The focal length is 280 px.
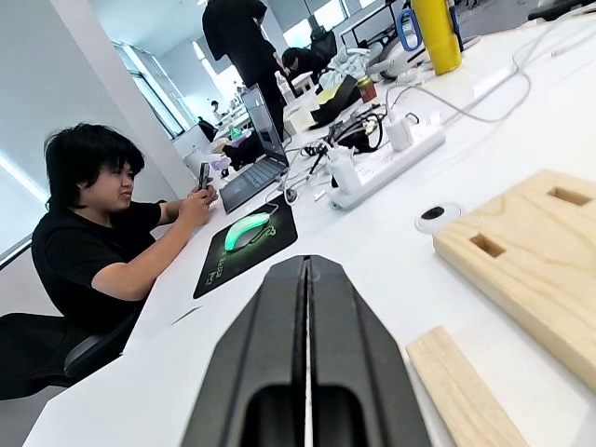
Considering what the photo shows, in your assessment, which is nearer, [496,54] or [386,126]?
[386,126]

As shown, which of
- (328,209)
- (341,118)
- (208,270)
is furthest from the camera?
(341,118)

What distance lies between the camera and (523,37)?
67.0cm

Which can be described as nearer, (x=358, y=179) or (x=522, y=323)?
(x=522, y=323)

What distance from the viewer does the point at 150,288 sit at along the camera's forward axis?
75.4cm

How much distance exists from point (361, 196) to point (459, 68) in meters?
0.552

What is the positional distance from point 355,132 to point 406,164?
265 millimetres

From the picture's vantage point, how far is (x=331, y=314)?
0.219ft

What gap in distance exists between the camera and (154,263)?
2.501 ft

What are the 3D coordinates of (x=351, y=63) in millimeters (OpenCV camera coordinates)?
(234, -892, 1397)

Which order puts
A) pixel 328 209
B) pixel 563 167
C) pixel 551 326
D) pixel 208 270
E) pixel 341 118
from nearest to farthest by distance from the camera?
1. pixel 551 326
2. pixel 563 167
3. pixel 328 209
4. pixel 208 270
5. pixel 341 118

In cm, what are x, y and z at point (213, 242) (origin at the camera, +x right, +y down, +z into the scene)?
(-23.8, -0.5, 74.1)

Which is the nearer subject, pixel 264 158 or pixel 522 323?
pixel 522 323

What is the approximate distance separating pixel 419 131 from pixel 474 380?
456 mm

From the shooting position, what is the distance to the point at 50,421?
0.480 meters

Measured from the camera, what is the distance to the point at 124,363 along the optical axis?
502 millimetres

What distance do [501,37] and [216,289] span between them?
963mm

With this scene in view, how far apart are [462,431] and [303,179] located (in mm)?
643

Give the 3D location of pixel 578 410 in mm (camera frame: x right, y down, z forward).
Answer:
(164, 99, 164)

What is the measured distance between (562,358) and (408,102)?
0.741 m

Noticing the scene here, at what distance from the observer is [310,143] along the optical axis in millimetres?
956

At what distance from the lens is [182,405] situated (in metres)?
0.351

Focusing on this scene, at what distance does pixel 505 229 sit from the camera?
10.25 inches
